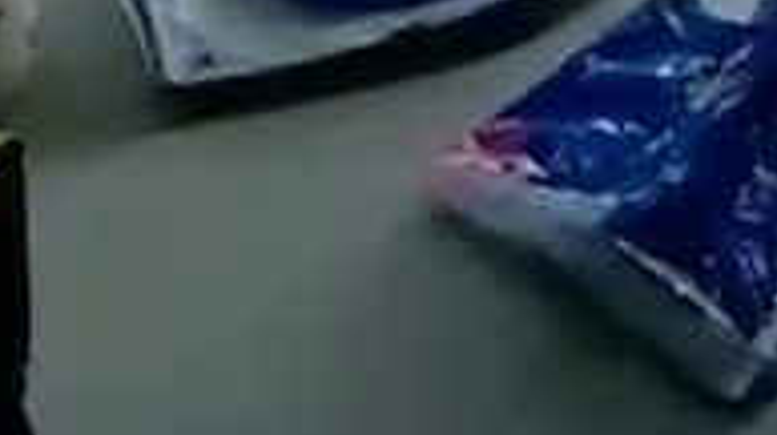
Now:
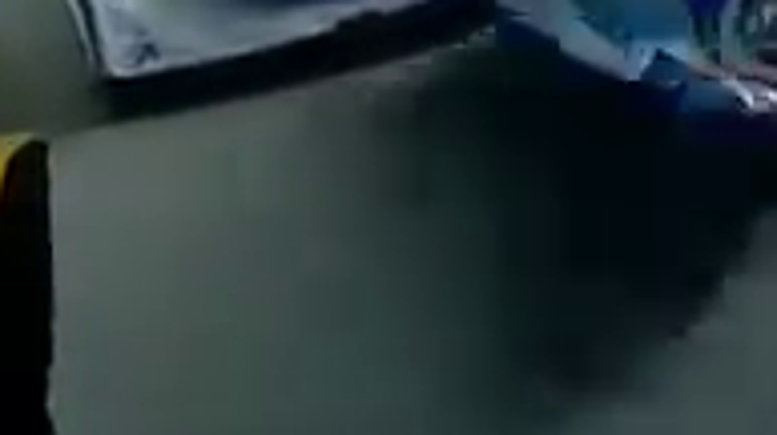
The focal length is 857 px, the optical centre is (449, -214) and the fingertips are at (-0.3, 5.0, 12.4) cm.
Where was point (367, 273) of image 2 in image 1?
[412, 279]
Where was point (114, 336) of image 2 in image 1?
[174, 334]
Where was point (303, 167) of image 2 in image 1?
[355, 174]
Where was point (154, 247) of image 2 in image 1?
[206, 251]
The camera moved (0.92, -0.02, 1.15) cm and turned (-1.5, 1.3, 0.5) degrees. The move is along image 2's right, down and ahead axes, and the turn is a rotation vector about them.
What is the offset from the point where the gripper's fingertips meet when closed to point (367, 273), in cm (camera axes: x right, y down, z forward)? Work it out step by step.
Match in image 1: (412, 279)
Lens distortion: too large to triangulate
Estimated depth ≈ 18.5 cm
Right of the camera ≈ -2.0 cm
Down from the camera ≈ 11.9 cm
From the fingertips = (right, down, depth) - fingertips = (-2.0, 11.9, 18.5) - (-0.3, 5.0, 12.4) = (-1.7, 6.9, 6.1) cm
Would closing now pinch that exact spot? no
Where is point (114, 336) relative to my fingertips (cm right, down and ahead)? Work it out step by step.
Match in image 1: (174, 334)
Lens distortion: too large to triangulate
Estimated depth ≈ 15.7 cm
Right of the camera ≈ -7.7 cm
Down from the camera ≈ 12.7 cm
From the fingertips = (right, down, depth) - fingertips = (-7.7, 12.7, 15.7) - (-0.3, 5.0, 12.4) = (-7.4, 7.7, 3.3) cm
Would closing now pinch that exact spot? no
